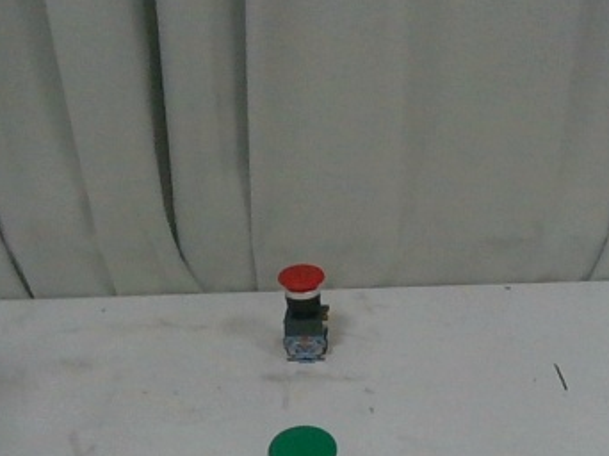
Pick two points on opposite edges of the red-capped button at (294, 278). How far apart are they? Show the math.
Real size ≈ 3.6 cm
Opposite edges: (278, 278), (323, 278)
Size in pixels = 323 - 278 = 45 px
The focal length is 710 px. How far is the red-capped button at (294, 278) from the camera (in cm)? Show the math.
Distance from the camera = focal length · real size / size in pixels = 710 · 3.6 / 45 = 56.8 cm
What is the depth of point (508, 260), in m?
0.691
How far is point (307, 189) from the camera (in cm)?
63.7
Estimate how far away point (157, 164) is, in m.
0.620
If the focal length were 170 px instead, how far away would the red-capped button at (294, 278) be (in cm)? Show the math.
Distance from the camera = focal length · real size / size in pixels = 170 · 3.6 / 45 = 13.6 cm
